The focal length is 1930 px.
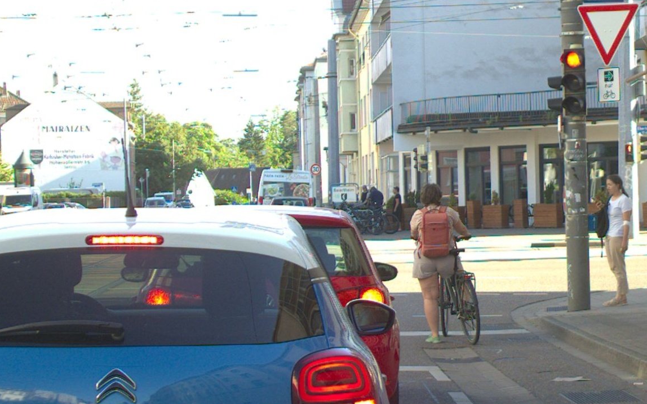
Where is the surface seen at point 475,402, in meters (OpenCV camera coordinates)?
(1.15, 1.51, 14.56)

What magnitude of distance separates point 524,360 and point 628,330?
143 centimetres

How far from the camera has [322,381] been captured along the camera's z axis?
590 cm

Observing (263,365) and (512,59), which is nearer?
(263,365)

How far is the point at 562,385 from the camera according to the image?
1568 cm

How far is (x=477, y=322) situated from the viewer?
66.6 ft

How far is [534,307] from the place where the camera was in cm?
2524

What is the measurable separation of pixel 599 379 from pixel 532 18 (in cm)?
5886

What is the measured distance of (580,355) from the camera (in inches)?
726

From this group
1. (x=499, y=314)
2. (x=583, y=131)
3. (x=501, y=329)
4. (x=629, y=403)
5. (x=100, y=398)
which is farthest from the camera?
(x=583, y=131)

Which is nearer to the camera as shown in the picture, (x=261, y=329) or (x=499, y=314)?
(x=261, y=329)

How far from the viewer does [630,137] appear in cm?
6786

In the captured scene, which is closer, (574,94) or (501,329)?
(501,329)

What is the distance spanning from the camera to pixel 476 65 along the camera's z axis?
73832 mm

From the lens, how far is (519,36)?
242ft

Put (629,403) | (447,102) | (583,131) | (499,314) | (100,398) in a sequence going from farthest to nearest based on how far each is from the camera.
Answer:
(447,102) → (583,131) → (499,314) → (629,403) → (100,398)

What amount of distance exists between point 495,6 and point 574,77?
4083 mm

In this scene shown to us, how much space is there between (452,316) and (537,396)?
528cm

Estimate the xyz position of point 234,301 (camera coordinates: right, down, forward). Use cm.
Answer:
(-27, 30, 582)

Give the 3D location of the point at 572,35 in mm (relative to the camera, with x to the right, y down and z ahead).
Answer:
(9568, -6371, 74005)

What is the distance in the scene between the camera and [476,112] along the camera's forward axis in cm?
7376

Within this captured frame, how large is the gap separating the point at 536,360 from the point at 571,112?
48134 millimetres

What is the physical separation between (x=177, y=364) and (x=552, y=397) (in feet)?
31.4
